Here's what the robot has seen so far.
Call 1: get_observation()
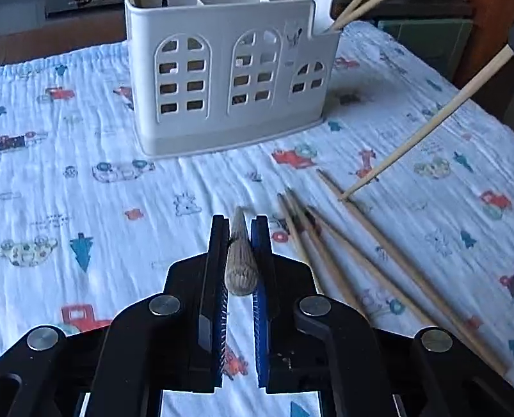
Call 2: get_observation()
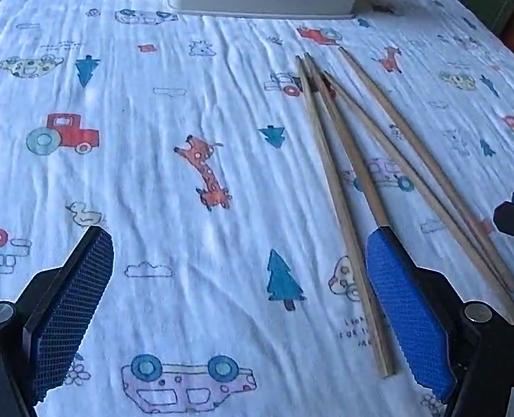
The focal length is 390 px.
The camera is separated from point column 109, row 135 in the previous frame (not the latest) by 35.7 cm.
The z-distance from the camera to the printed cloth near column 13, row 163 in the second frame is 19.4 cm.
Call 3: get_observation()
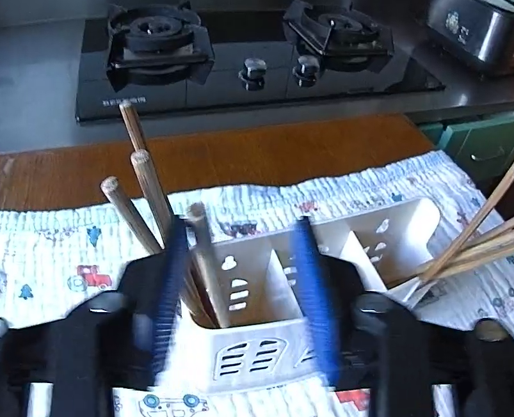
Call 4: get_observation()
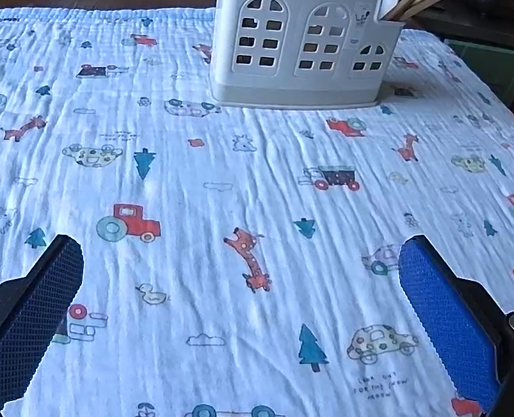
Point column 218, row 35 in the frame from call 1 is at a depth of 27.3 cm.
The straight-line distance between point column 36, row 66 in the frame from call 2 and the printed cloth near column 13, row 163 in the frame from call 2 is 9.0 cm.
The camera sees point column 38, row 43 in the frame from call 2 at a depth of 25.7 cm.
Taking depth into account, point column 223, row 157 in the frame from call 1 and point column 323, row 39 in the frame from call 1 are 14.1 cm apart.
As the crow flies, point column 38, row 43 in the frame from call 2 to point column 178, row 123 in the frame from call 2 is 14.6 cm.
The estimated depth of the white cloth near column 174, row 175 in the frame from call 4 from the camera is 30.9 cm.
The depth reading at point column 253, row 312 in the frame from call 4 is 24.9 cm.
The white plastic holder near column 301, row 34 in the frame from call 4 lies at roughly 33.2 cm from the camera.
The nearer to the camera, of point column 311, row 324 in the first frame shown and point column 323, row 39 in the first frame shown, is point column 311, row 324 in the first frame shown.
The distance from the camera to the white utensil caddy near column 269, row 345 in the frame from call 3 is 23.8 cm.
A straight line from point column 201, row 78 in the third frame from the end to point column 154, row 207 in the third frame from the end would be 11.1 cm long.
